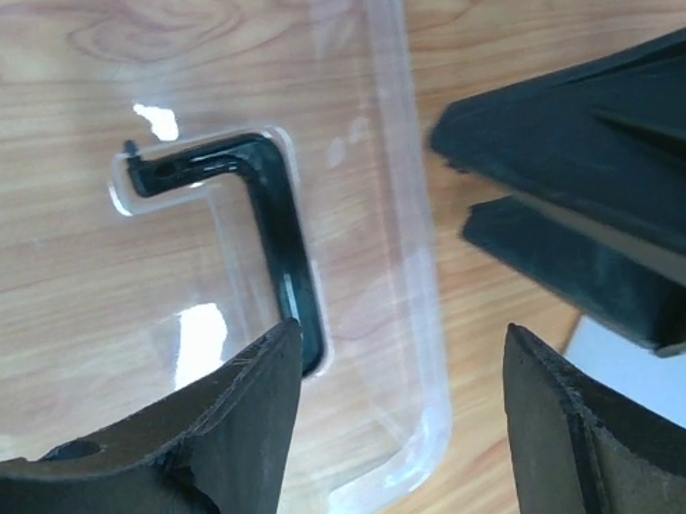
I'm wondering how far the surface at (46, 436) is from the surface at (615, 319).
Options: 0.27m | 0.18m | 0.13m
0.18m
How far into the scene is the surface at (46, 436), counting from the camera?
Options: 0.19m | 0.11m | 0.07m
0.19m
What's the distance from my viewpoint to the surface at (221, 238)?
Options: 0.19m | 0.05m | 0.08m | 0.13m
0.19m
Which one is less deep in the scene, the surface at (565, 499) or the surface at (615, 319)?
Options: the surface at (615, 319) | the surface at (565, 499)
the surface at (565, 499)
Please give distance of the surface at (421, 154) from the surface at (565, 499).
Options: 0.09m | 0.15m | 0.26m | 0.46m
0.15m
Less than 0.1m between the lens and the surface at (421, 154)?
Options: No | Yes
No
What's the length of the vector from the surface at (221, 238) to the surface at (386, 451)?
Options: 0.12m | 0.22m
0.12m
